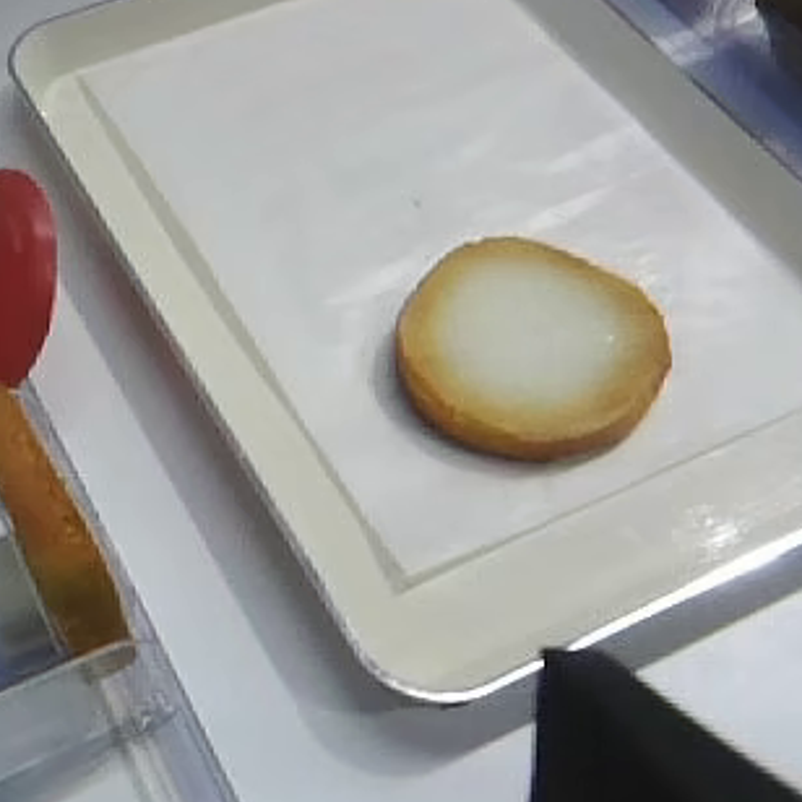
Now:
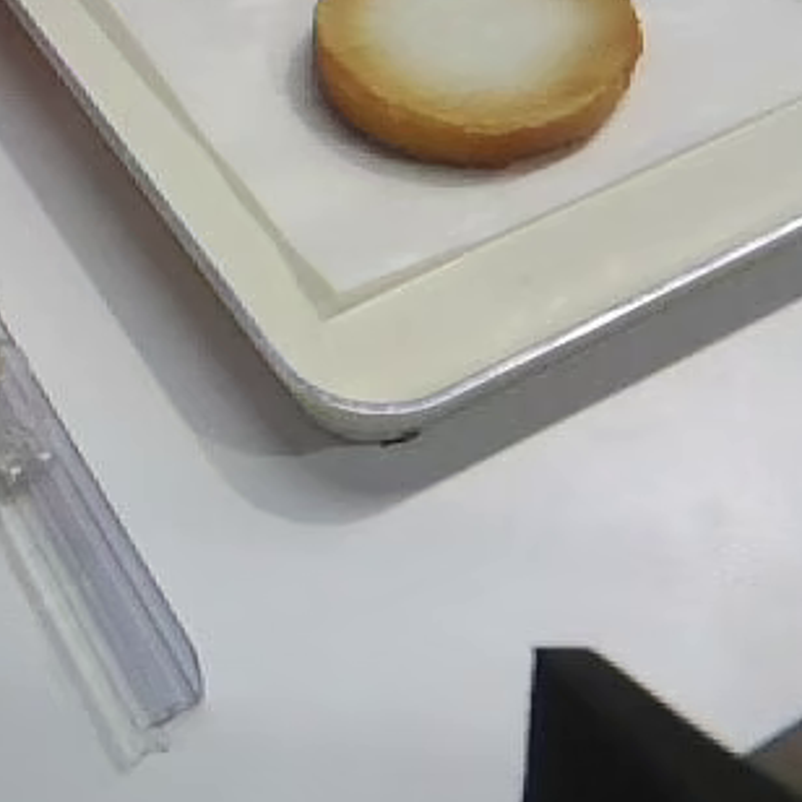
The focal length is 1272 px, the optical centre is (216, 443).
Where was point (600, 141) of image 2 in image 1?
[632, 441]
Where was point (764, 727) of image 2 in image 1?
out of view
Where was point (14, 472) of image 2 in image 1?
[145, 720]
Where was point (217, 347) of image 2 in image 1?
[309, 614]
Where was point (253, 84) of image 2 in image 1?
[345, 374]
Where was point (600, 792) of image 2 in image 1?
on the gripper
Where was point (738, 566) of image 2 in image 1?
out of view
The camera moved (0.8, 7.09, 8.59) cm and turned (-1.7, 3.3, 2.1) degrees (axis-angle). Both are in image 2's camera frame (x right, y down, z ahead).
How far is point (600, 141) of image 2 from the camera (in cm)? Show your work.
Match in image 1: (632, 441)
Lens distortion: small
Corrected for the turn = (632, 441) rotated by (1.7, -3.3, -2.1) degrees = (552, 390)
Shift in y = 390 − 141 = 249 px
Pixels from centre = 390 − 443 = -53 px
Depth = (focal length × move down − pixels from centre × move ahead) ÷ shift = (1272 × 7.09 − (-53) × 8.59) ÷ 249 = (9018.48 − (-455.27)) ÷ 249 = 9473.75 ÷ 249 = 38.0 cm
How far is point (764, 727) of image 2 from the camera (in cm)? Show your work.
Match in image 1: out of view, so can't triangulate
Depth ≈ 28.7 cm
